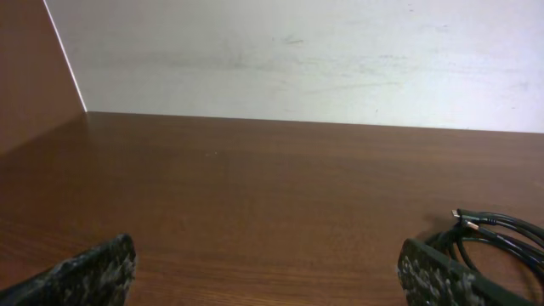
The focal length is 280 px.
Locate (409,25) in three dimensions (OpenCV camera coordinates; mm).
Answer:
(252, -237, 505)

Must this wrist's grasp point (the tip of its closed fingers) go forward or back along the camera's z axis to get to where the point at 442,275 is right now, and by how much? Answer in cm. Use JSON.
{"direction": "back", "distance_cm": 2.1}

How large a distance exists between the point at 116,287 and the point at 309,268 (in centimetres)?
23.5

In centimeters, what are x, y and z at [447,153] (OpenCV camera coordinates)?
(31.9, 0.0, 50.0)

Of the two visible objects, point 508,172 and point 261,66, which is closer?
point 508,172

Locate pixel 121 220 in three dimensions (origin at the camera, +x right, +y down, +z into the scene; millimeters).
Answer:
(-192, 85, 346)

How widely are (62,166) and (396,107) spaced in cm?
63.9

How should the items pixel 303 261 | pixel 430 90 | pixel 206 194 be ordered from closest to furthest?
pixel 303 261 < pixel 206 194 < pixel 430 90

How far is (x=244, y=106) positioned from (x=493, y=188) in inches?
18.83

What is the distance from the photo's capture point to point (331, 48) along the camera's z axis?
1.781 ft

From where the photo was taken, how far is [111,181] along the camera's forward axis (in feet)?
1.377

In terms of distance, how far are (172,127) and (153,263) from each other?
36.1 cm

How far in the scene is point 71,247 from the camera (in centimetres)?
30.8

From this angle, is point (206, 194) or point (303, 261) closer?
point (303, 261)

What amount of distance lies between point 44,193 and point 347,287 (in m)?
0.428

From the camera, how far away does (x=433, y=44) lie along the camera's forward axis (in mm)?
515

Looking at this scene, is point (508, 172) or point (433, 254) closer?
point (433, 254)

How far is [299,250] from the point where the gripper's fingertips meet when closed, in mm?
227

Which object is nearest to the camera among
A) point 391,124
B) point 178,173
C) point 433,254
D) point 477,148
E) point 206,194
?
point 433,254

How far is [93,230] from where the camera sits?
33.0 centimetres

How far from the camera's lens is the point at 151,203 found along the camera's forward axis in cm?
37.7

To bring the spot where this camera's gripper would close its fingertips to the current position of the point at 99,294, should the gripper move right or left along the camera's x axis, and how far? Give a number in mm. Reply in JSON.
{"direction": "left", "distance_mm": 48}

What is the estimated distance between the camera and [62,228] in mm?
334

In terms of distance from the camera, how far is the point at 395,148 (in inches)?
20.29

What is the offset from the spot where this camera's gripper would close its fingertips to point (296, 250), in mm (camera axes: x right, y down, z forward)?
(27, 74, 212)

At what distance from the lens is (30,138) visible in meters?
0.543

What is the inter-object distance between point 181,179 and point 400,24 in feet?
1.564
